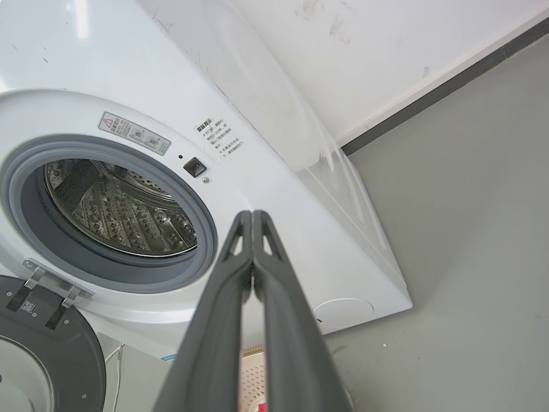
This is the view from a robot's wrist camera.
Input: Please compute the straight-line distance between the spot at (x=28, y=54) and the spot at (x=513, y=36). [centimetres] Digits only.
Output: 104.5
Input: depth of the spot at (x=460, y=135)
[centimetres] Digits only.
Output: 75.3
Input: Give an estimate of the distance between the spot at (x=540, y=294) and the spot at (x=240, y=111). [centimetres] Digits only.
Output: 53.0
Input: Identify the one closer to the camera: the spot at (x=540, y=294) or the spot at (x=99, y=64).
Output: spot at (x=99, y=64)
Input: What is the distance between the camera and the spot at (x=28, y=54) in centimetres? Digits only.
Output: 24.5
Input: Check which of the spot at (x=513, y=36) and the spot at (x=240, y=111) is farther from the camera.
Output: spot at (x=513, y=36)
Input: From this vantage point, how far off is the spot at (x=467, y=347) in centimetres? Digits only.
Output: 47.4
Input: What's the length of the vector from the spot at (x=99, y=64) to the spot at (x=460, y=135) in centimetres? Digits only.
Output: 81.3
